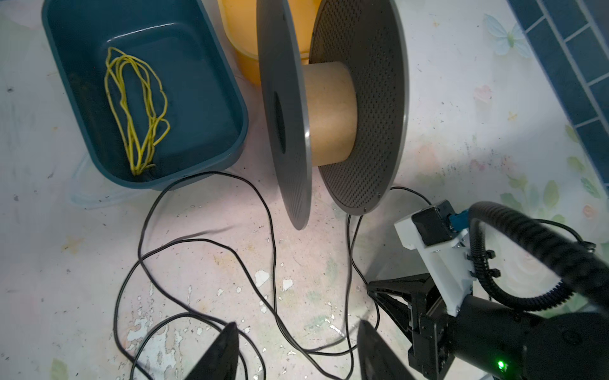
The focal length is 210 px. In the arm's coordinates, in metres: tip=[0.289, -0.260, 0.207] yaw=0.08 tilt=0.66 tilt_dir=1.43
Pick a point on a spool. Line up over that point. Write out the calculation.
Spool: pixel (329, 115)
Spot straight below the gripper: (269, 275)
Error right in the picture ≈ 0.038 m
Error up in the picture ≈ 0.134 m
Picture right, in the arm's axes = (cos(yaw), sin(yaw)) = (cos(0.08), sin(0.08)) = (0.997, 0.080)
Picture up, in the arm's axes = (-sin(yaw), cos(yaw)) = (-0.080, 0.997)
Move = error right × picture right + error up × picture up = 0.038 × (0.997, 0.080) + 0.134 × (-0.080, 0.997) = (0.027, 0.137) m
Target = tip + move = (0.289, -0.260) + (0.027, 0.137) = (0.316, -0.123) m
Distance to move = √(0.027² + 0.137²) = 0.140 m
Already lined up (within 0.02 m)? 0.140 ≥ 0.02, so no
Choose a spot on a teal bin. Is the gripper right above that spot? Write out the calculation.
Teal bin: pixel (240, 108)
Spot straight below the gripper: (269, 275)
Error right in the picture ≈ -0.042 m
Error up in the picture ≈ 0.186 m
Picture right, in the arm's axes = (cos(yaw), sin(yaw)) = (cos(0.08), sin(0.08)) = (0.997, 0.080)
Picture up, in the arm's axes = (-sin(yaw), cos(yaw)) = (-0.080, 0.997)
Move = error right × picture right + error up × picture up = -0.042 × (0.997, 0.080) + 0.186 × (-0.080, 0.997) = (-0.057, 0.182) m
Target = tip + move = (0.289, -0.260) + (-0.057, 0.182) = (0.232, -0.078) m
Distance to move = √((-0.057)² + 0.182²) = 0.191 m
Lined up (within 0.02 m)? 0.191 ≥ 0.02, so no
